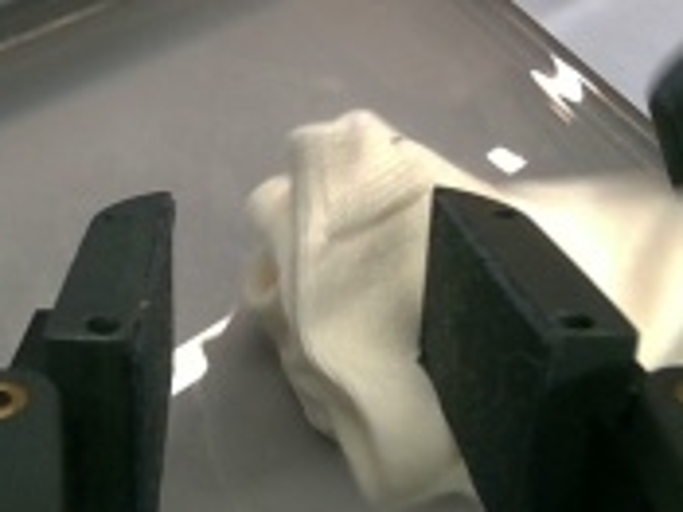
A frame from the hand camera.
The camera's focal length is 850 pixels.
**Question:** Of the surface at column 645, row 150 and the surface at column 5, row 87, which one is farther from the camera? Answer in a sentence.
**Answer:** Comparing the surface at column 645, row 150 and the surface at column 5, row 87, the more distant object is the surface at column 645, row 150.

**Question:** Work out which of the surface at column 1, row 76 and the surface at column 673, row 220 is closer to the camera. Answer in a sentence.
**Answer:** The surface at column 1, row 76 and the surface at column 673, row 220 differ in depth, and the closer of them is the surface at column 673, row 220.

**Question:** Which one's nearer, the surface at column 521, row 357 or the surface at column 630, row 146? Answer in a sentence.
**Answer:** Looking at the surface at column 521, row 357 and the surface at column 630, row 146, the camera sits closer to the surface at column 521, row 357.

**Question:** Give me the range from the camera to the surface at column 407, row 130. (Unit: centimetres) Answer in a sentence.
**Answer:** The distance from the camera to the surface at column 407, row 130 is 17.1 cm.

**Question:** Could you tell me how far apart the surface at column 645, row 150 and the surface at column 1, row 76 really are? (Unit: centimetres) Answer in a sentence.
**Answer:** Taking depth into account, the surface at column 645, row 150 and the surface at column 1, row 76 are 13.0 cm apart.

